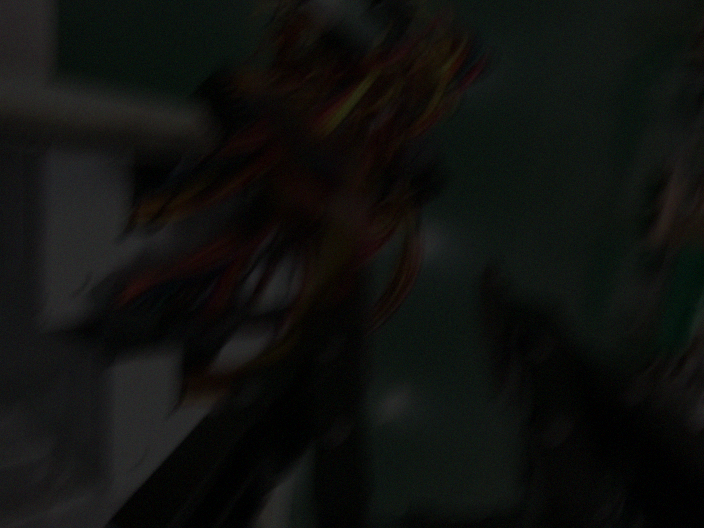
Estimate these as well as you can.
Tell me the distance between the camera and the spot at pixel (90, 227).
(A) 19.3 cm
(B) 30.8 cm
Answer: A
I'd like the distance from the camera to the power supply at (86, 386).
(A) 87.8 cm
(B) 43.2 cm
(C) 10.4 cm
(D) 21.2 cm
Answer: D
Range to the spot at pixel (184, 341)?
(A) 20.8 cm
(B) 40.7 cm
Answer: A
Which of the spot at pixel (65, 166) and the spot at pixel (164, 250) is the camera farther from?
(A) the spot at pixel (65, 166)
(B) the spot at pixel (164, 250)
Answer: B
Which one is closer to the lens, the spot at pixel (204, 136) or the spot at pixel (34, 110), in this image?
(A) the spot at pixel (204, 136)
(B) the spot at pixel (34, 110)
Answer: B
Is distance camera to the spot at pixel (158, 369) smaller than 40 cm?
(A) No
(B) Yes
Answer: B
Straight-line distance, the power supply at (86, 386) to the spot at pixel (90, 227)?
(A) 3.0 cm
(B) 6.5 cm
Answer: B
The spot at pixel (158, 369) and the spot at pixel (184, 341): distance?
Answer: 1.7 cm
